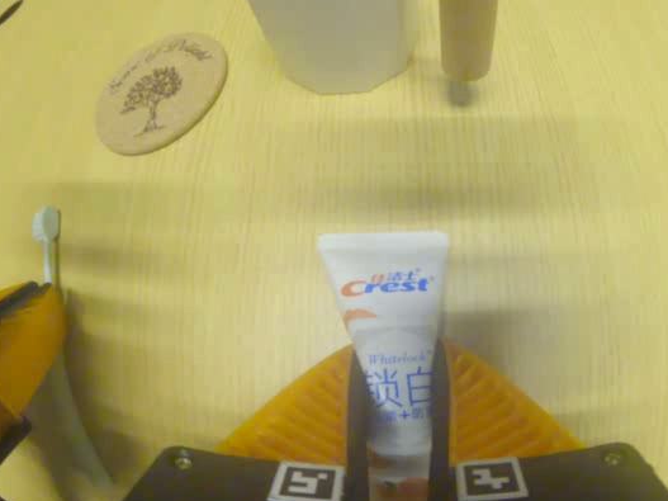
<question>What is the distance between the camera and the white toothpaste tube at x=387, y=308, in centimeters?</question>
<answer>13.7cm, roughly.</answer>
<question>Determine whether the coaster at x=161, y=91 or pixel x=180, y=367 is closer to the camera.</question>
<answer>Pixel x=180, y=367 is closer.</answer>
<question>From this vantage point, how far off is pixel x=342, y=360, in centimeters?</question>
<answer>Around 13.3cm.</answer>
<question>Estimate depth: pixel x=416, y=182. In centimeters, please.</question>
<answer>The camera is 17.3cm from pixel x=416, y=182.</answer>
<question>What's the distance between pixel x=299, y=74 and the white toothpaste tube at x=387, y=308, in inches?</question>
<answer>That's roughly 5.3in.</answer>
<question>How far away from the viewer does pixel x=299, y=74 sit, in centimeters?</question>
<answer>Around 18.4cm.</answer>
